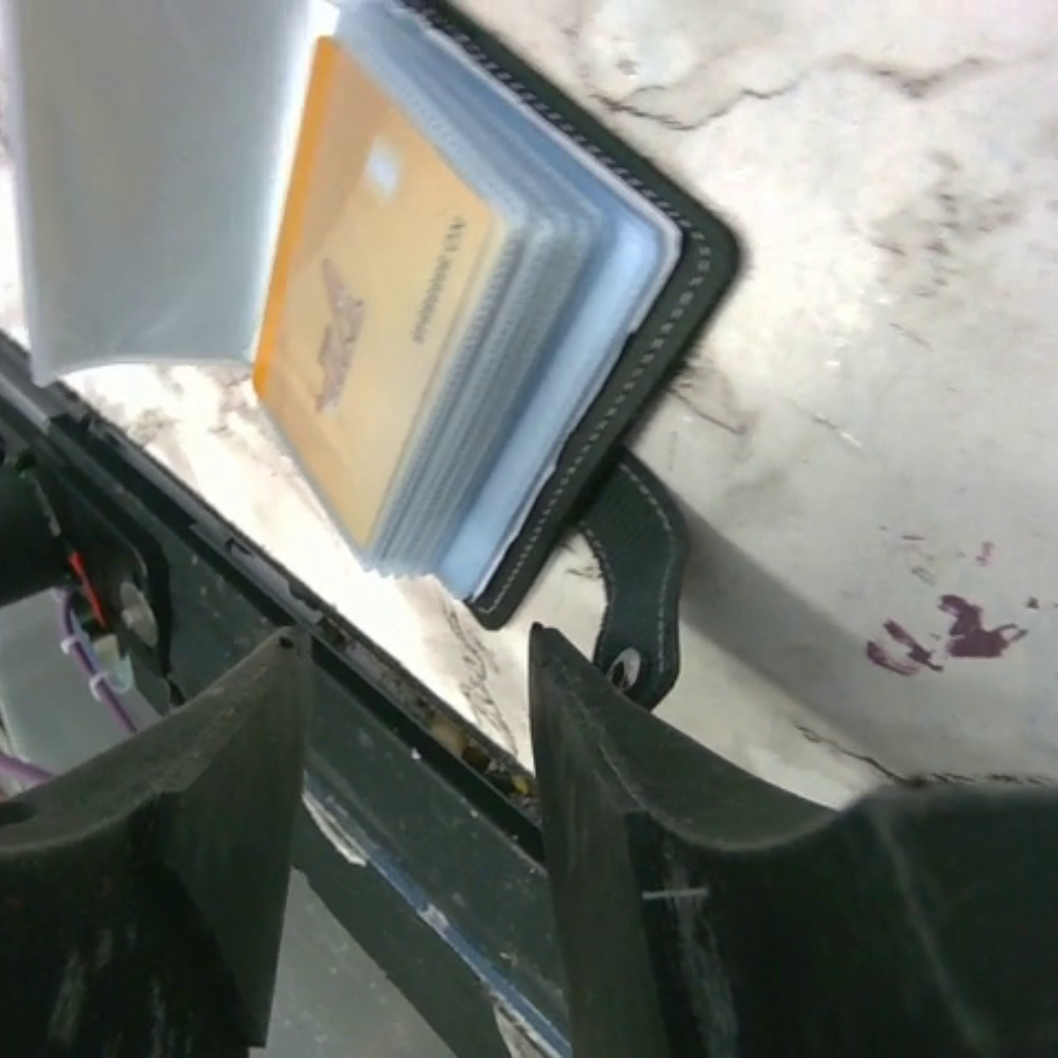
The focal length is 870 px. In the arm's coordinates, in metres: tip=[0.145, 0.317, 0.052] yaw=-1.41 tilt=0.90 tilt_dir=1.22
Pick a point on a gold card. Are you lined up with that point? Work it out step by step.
Gold card: pixel (389, 243)
Where the gripper would land, going straight down: (571, 569)
Offset right in the image ≈ -0.027 m
Offset up in the image ≈ 0.062 m
Image right, in the arm's axes = (cos(yaw), sin(yaw)) = (cos(-1.41), sin(-1.41)) = (0.160, -0.987)
Image up, in the arm's axes = (-sin(yaw), cos(yaw)) = (0.987, 0.160)
Move = offset right × image right + offset up × image up = -0.027 × (0.160, -0.987) + 0.062 × (0.987, 0.160) = (0.057, 0.037) m
Target = tip + move = (0.145, 0.317) + (0.057, 0.037) = (0.202, 0.354) m
Distance to move = √(0.057² + 0.037²) = 0.068 m
Lined up (within 0.02 m)? 0.068 ≥ 0.02, so no
